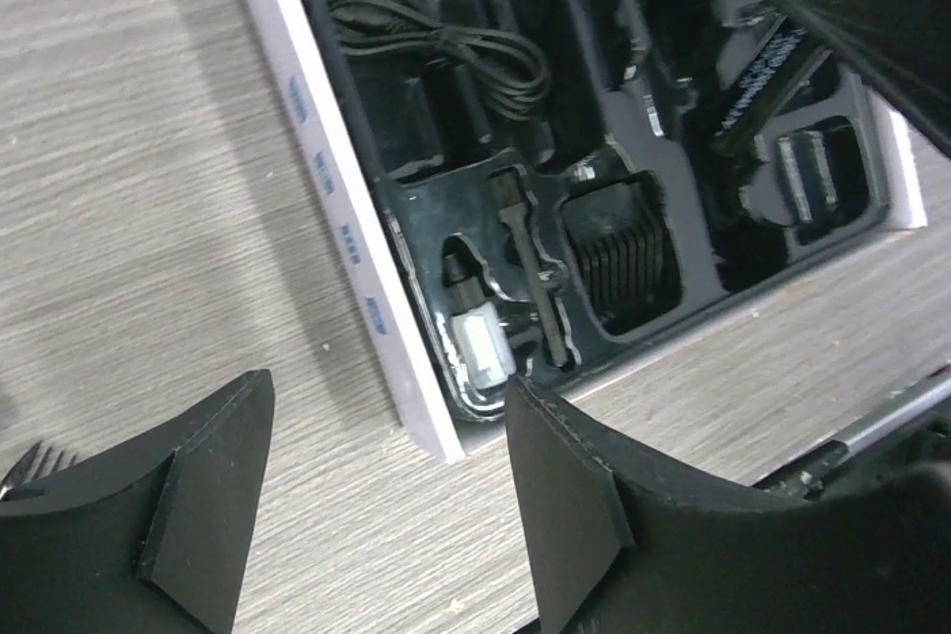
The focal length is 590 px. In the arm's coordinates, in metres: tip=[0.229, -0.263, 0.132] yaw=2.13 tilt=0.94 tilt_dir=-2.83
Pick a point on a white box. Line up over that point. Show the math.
White box: pixel (451, 439)
Going straight down, the gripper lands at: (305, 362)
Gap right in the image ≈ 0.043 m
Gap up in the image ≈ -0.026 m
Image right, in the arm's axes = (cos(yaw), sin(yaw)) = (cos(2.13), sin(2.13)) = (-0.531, 0.848)
Image up, in the arm's axes = (-sin(yaw), cos(yaw)) = (-0.848, -0.531)
Move = gap right · image right + gap up · image up = 0.043 · (-0.531, 0.848) + (-0.026) · (-0.848, -0.531) = (-0.001, 0.050) m
New position = tip + move = (0.229, -0.263) + (-0.001, 0.050) = (0.228, -0.213) m
Distance to move = √((-0.001)² + 0.050²) = 0.050 m
Already lined up (within 0.02 m)? 0.050 ≥ 0.02, so no
